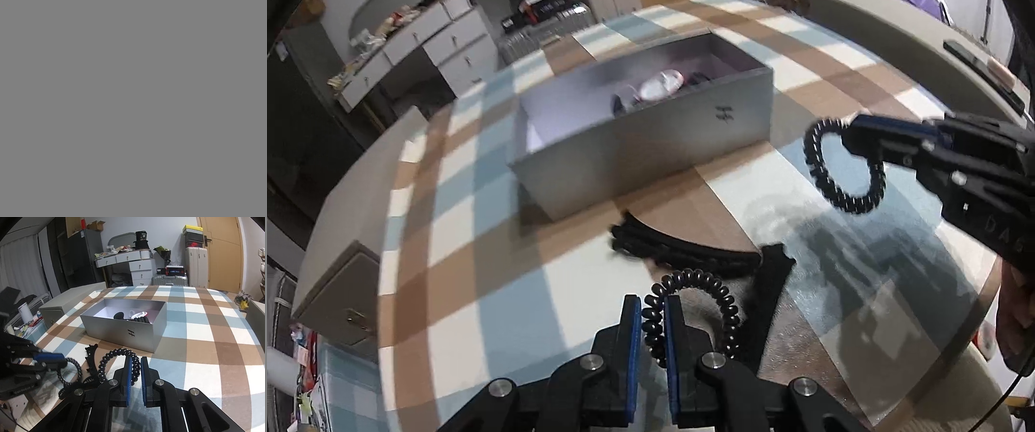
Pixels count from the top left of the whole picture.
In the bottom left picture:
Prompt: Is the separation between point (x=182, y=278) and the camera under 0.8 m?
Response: No

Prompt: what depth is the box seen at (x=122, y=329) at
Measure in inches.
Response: About 8.2 in

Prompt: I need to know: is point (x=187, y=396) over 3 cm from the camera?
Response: Yes

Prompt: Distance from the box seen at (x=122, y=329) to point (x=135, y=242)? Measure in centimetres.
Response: About 173.8 cm

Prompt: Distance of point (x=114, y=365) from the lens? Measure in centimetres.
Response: About 19.4 cm

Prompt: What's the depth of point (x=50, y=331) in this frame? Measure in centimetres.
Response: About 35.6 cm

